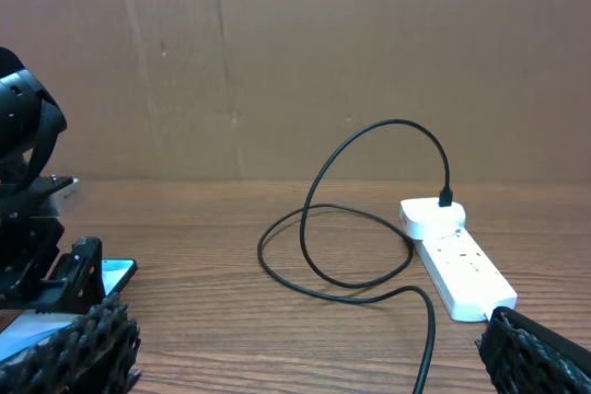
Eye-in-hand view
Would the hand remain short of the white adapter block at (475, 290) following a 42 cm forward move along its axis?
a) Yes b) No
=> b
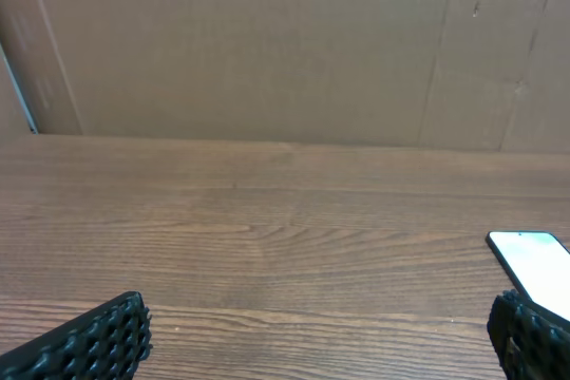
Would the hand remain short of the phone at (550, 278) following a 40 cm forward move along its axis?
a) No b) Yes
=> a
